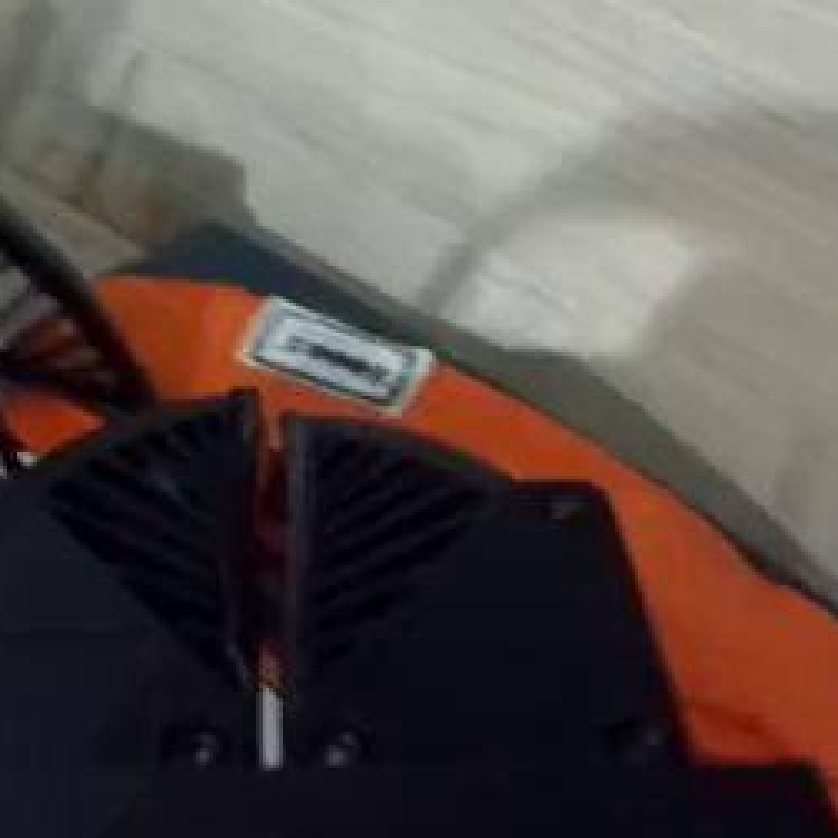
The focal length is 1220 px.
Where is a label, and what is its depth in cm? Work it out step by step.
Position in the image: (337, 357)
Edge pixels: (252, 326), (418, 385)
Size in pixels = sqrt((418 - 252)^2 + (385 - 326)^2) = 176 px
Actual size: about 3.7 cm
Distance from the camera = focal length * actual size / size in pixels = 1220 * 3.7 / 176 = 25.6 cm
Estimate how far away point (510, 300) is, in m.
0.292
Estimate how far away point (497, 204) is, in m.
0.292
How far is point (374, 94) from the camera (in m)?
0.300
